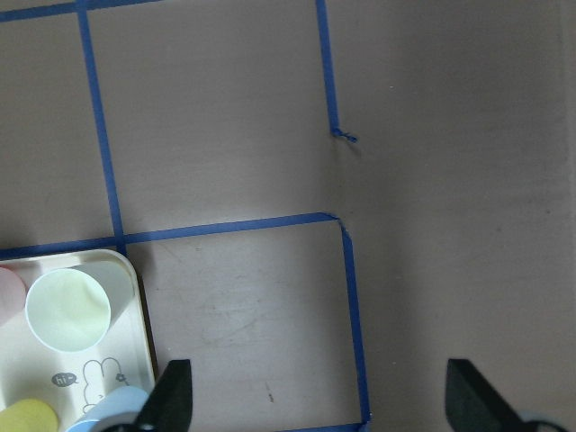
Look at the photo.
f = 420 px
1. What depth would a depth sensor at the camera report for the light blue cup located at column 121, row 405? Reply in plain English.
0.410 m, roughly.
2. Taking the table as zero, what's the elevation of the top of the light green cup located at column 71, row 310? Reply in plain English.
It reaches 0.070 m.
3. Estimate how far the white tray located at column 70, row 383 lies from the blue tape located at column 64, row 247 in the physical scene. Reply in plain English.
0.151 m or so.
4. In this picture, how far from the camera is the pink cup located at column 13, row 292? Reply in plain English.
It's roughly 0.411 m from the lens.
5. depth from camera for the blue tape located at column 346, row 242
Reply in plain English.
The depth is 0.433 m.
